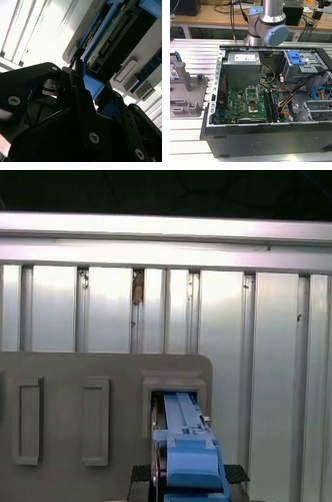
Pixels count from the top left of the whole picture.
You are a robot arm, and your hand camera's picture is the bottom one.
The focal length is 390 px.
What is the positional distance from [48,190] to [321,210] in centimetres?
77.8

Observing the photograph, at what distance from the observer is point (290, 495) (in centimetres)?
28.5

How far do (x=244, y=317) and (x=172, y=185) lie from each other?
0.906 meters

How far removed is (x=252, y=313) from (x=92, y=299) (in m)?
0.116

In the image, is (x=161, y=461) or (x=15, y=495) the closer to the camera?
(x=161, y=461)

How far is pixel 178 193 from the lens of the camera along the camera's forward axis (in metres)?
1.089

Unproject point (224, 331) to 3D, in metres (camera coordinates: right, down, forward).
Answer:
(0.042, -0.003, 0.280)

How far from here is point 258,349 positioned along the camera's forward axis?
28.1 centimetres

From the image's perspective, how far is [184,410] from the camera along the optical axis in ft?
0.614

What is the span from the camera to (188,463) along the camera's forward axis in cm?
12.7

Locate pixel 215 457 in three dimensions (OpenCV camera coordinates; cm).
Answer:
(1.6, 4.1, 13.0)

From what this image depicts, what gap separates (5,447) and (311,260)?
0.255 meters

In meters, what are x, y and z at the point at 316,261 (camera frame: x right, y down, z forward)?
(0.108, -0.054, 0.279)

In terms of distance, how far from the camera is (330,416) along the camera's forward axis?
283 millimetres

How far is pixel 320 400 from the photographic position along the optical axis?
28.4 cm

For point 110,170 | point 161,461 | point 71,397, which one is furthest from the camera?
point 110,170

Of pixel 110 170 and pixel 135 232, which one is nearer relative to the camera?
pixel 135 232

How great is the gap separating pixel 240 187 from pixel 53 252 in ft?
3.081

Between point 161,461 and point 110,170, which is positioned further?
point 110,170

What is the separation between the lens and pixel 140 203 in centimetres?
108.8

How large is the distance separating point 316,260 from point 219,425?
138mm

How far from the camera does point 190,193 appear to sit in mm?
1089

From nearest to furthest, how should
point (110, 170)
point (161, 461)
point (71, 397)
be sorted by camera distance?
point (161, 461), point (71, 397), point (110, 170)
